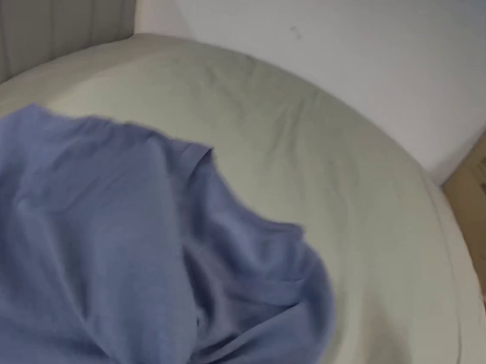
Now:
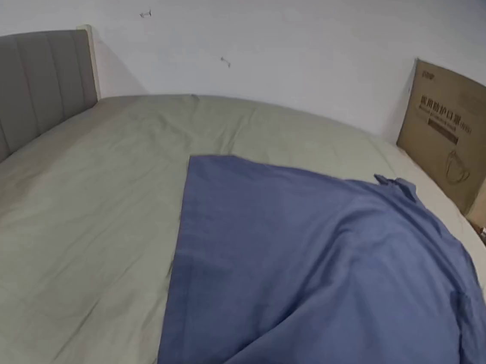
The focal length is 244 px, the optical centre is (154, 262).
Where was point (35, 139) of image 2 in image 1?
[45, 64]
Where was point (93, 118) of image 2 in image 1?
[123, 52]
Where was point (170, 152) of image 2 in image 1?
[217, 122]
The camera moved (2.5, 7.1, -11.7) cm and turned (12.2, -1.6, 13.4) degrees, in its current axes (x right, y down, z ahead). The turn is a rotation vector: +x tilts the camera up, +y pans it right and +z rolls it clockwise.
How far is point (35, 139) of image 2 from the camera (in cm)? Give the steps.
Same point in image 1: (45, 64)
Lens distortion: too large to triangulate
Estimated depth ≈ 61.5 cm
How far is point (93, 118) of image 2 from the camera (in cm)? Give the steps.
Same point in image 1: (123, 52)
Lens distortion: too large to triangulate
Estimated depth ≈ 69.9 cm
